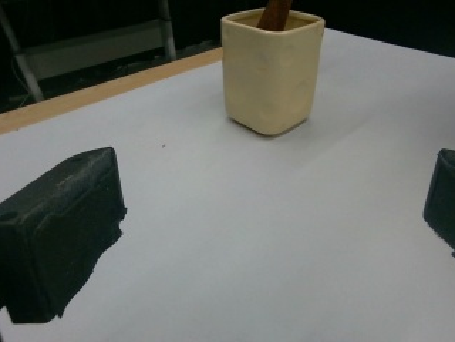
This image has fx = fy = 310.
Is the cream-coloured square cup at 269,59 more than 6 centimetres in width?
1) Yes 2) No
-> 1
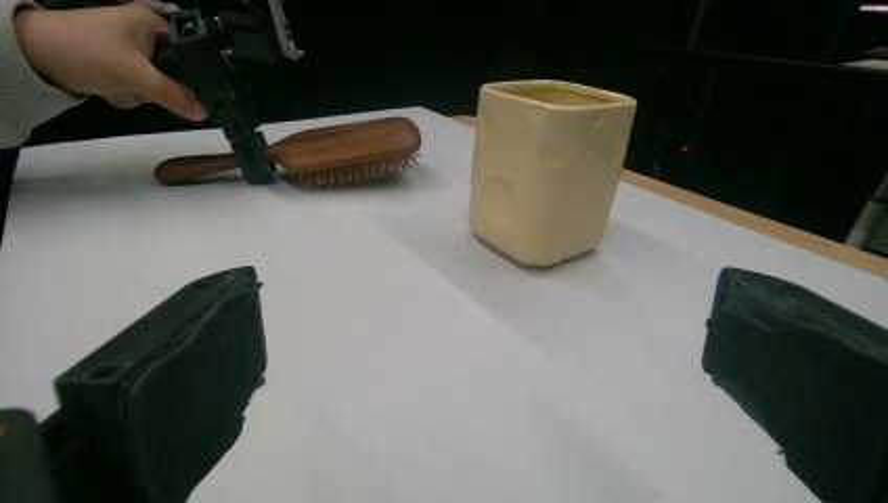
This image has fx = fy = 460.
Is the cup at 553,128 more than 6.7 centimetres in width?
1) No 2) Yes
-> 2
